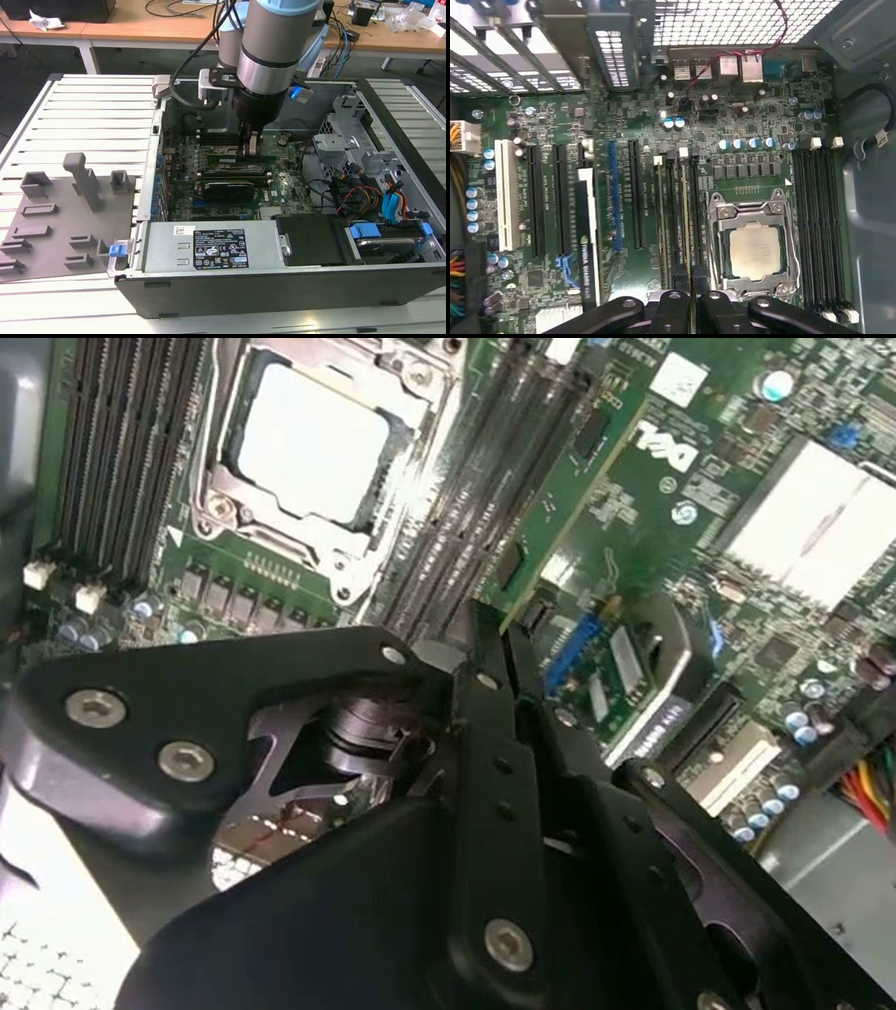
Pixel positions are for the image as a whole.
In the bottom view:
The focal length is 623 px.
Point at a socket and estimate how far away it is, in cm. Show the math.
Position in the image: (312, 451)
Opposite edges: (202, 429), (433, 473)
Apparent span = √((433 - 202)² + (473 - 429)²) = 235 px
Real span ≈ 7.9 cm
Depth = focal length · real span / apparent span = 623 · 7.9 / 235 = 20.9 cm
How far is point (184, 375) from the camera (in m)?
0.201
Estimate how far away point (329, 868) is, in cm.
7.3
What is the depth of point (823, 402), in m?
0.188
